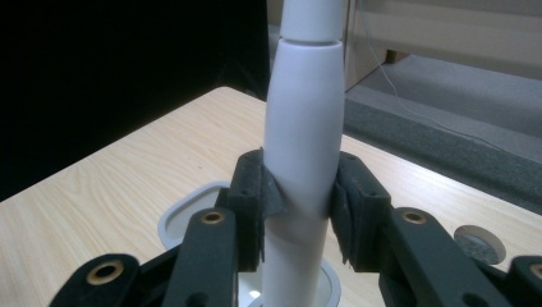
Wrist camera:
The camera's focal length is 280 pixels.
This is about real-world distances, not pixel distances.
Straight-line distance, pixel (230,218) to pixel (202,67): 1274 mm.
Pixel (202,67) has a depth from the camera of 1242 mm.
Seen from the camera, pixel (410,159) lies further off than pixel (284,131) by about 1306 mm.
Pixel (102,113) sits 951 mm from the camera.
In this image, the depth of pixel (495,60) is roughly 1251 mm.
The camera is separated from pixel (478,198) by 361 mm.
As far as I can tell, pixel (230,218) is 70 mm from the camera.
